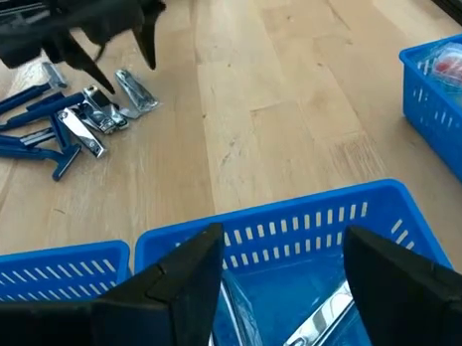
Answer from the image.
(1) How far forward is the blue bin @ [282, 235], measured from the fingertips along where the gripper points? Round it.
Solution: The blue bin @ [282, 235]: 8 cm.
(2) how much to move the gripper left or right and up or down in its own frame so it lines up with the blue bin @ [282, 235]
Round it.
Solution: It's 1 cm right and 4 cm down.
